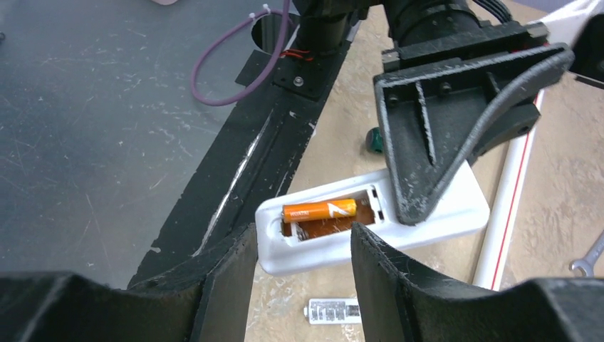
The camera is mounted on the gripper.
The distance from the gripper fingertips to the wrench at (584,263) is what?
394 mm.
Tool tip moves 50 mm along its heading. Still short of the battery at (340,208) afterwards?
No.
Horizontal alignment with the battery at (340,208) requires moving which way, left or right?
Right.
